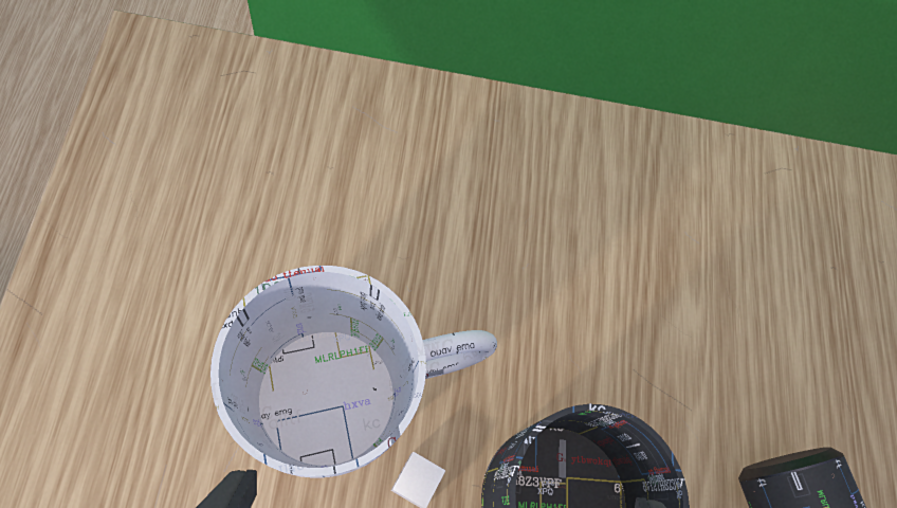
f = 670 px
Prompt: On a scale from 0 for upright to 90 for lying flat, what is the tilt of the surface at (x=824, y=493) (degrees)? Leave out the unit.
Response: 79

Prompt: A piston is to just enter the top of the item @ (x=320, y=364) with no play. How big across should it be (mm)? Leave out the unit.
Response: 83

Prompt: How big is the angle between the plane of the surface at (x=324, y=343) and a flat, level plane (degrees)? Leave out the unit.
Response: 0

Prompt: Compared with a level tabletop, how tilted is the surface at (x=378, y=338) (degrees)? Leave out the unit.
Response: 83

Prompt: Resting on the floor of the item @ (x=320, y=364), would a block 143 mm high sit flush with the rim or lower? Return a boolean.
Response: False

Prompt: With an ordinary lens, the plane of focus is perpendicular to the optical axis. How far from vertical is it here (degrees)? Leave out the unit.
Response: 68

